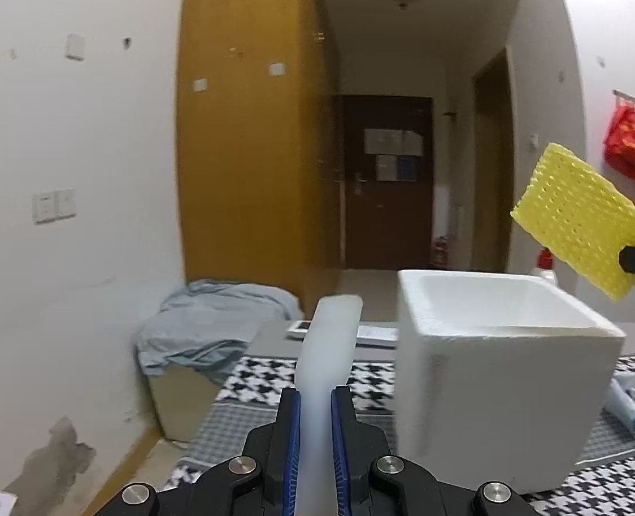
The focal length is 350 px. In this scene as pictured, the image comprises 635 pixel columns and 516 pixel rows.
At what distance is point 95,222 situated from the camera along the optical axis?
99.0 cm

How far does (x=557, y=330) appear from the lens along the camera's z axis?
0.646 ft

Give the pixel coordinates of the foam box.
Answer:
(504,384)

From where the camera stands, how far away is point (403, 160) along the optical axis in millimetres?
3803

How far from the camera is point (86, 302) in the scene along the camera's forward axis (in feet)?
3.066

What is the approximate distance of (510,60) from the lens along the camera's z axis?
1782mm

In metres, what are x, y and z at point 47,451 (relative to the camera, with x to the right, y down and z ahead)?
(-0.789, 0.523, 0.658)

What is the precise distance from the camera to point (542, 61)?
1.392 metres

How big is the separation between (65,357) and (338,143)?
10.596 ft

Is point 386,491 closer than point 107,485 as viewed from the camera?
Yes

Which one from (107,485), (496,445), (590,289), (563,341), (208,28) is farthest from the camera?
(208,28)

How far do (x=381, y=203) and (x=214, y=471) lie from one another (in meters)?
4.000

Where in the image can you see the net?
(588, 219)

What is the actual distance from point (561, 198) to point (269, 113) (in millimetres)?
1403

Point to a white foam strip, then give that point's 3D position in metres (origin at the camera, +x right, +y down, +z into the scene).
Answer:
[329, 360], at (0.005, 0.040, 0.131)

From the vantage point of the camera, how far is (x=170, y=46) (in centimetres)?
133.1

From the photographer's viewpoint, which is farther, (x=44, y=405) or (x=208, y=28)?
(x=208, y=28)

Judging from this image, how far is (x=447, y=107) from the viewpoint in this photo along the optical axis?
11.615 ft

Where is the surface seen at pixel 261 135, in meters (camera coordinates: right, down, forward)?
(-0.237, -0.539, 1.441)
